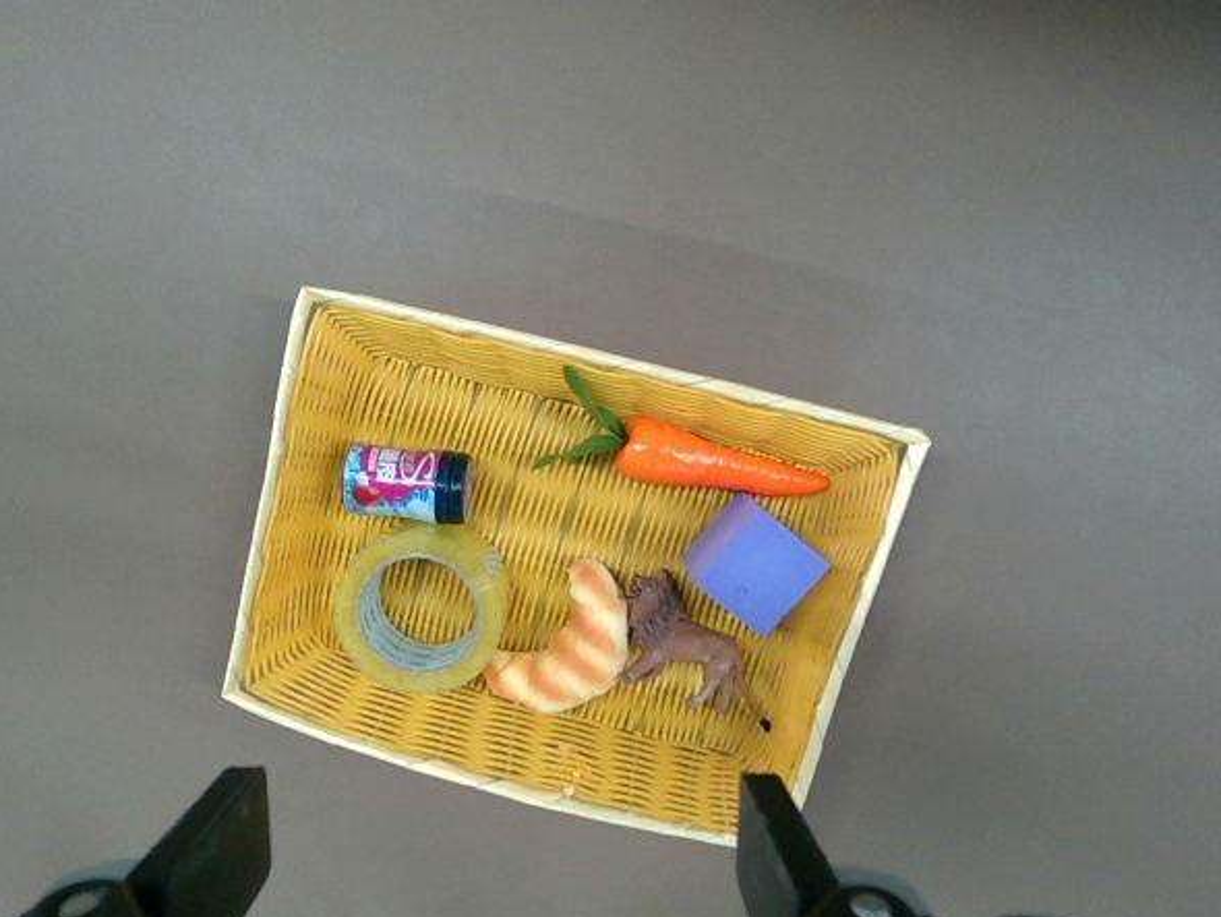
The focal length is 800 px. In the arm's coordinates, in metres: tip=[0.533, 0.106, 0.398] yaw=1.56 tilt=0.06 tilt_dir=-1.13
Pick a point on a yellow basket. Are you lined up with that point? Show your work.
Yellow basket: at (377, 371)
Where the gripper would land: (573, 505)
Error right in the picture ≈ -0.131 m
Error up in the picture ≈ 0.094 m
Picture right, in the arm's axes = (cos(yaw), sin(yaw)) = (cos(1.56), sin(1.56)) = (0.011, 1.000)
Picture up, in the arm's axes = (-sin(yaw), cos(yaw)) = (-1.000, 0.011)
Move = error right * picture right + error up * picture up = -0.131 * (0.011, 1.000) + 0.094 * (-1.000, 0.011) = (-0.095, -0.130) m
New position = tip + move = (0.533, 0.106) + (-0.095, -0.130) = (0.438, -0.024) m
Distance to move = sqrt((-0.095)^2 + (-0.130)^2) = 0.161 m
Lined up (within 0.02 m)? 0.161 >= 0.02, so no
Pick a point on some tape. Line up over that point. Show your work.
Tape: at (385, 653)
Where the gripper would land: (573, 505)
Error right in the picture ≈ -0.126 m
Error up in the picture ≈ -0.094 m
Picture right, in the arm's axes = (cos(yaw), sin(yaw)) = (cos(1.56), sin(1.56)) = (0.011, 1.000)
Picture up, in the arm's axes = (-sin(yaw), cos(yaw)) = (-1.000, 0.011)
Move = error right * picture right + error up * picture up = -0.126 * (0.011, 1.000) + (-0.094) * (-1.000, 0.011) = (0.093, -0.127) m
New position = tip + move = (0.533, 0.106) + (0.093, -0.127) = (0.626, -0.021) m
Distance to move = sqrt(0.093^2 + (-0.127)^2) = 0.157 m
Lined up before moving (within 0.02 m)? 0.157 >= 0.02, so no
